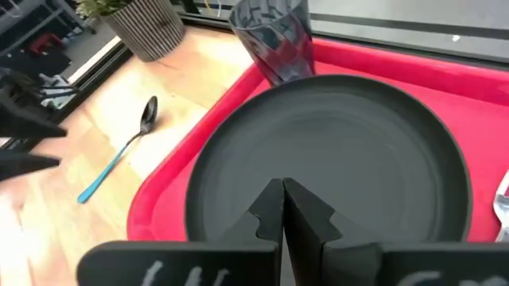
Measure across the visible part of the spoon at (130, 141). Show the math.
Actual size ≈ 18.0 cm
Edges: (87, 200), (157, 106)
Apparent size = √((157 − 87)² + (200 − 106)²) = 117 px
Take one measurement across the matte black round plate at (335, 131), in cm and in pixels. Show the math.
Actual size ≈ 24.2 cm
Edges: (199, 157), (462, 158)
Apparent size = √((462 − 199)² + (158 − 157)²) = 263 px
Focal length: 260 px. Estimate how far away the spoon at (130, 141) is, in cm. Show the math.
Distance = focal length × actual size / apparent size = 260 × 18.0 / 117 = 40.0 cm
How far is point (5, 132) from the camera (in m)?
0.314
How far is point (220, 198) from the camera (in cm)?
28.2
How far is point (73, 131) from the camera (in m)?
0.526
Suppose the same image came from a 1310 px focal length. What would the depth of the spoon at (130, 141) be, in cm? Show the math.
Distance = focal length × actual size / apparent size = 1310 × 18.0 / 117 = 201.5 cm
